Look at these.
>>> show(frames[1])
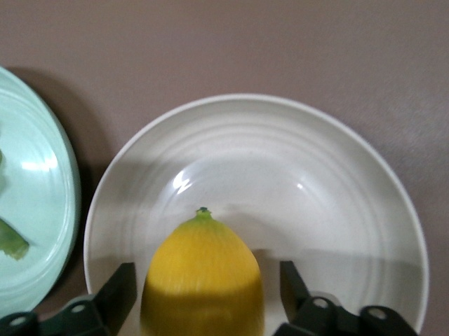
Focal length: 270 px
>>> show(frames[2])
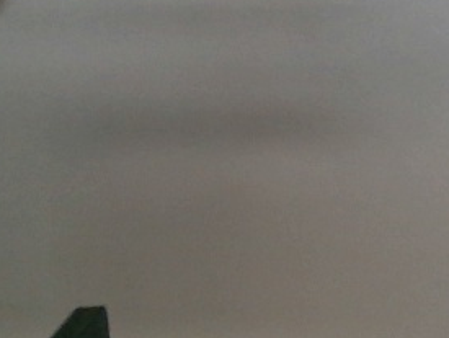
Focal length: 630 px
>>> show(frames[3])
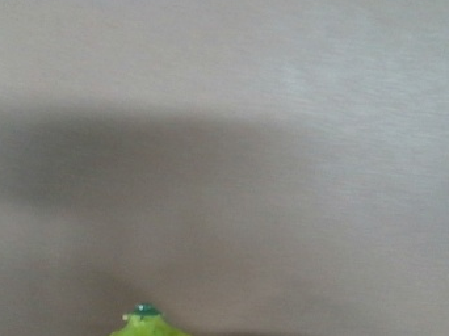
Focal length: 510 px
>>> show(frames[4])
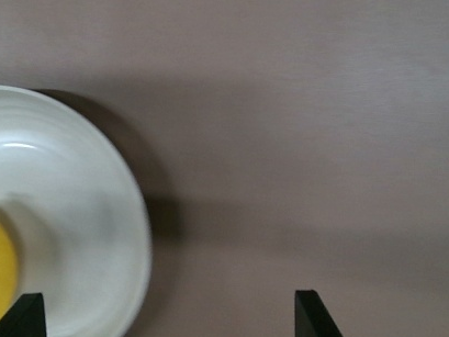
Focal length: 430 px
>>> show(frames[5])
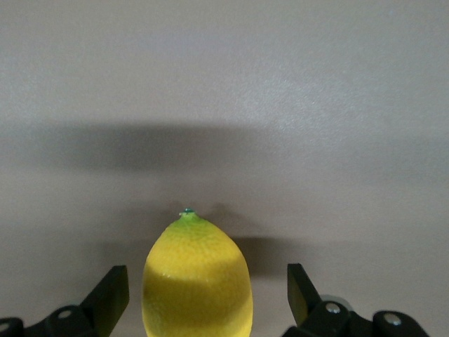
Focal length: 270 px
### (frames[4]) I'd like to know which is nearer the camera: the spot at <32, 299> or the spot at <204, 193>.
Comparing the spot at <32, 299> and the spot at <204, 193>, the smaller distance from the camera belongs to the spot at <32, 299>.

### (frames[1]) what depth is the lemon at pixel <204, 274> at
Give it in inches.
The distance between the lens and the lemon at pixel <204, 274> is 4.9 in.

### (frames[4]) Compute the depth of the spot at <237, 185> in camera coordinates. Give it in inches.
The spot at <237, 185> lies at roughly 11.0 in from the camera.

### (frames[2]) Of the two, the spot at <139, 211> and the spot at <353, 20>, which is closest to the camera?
Out of the spot at <139, 211> and the spot at <353, 20>, closest to the camera is the spot at <353, 20>.

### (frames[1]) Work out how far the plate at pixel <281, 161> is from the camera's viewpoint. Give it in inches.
The distance from the camera to the plate at pixel <281, 161> is 6.6 in.

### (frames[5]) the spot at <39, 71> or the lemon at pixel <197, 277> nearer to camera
Between the spot at <39, 71> and the lemon at pixel <197, 277>, the one closer to the camera is the lemon at pixel <197, 277>.

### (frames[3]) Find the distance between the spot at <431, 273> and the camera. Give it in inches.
From the look of it, the spot at <431, 273> is 7.0 in from the camera.

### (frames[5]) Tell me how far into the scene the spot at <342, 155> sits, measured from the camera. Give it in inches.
The spot at <342, 155> is at a depth of 6.9 in.

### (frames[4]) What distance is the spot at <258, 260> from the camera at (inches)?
From the lens, the spot at <258, 260> is about 11.3 in away.

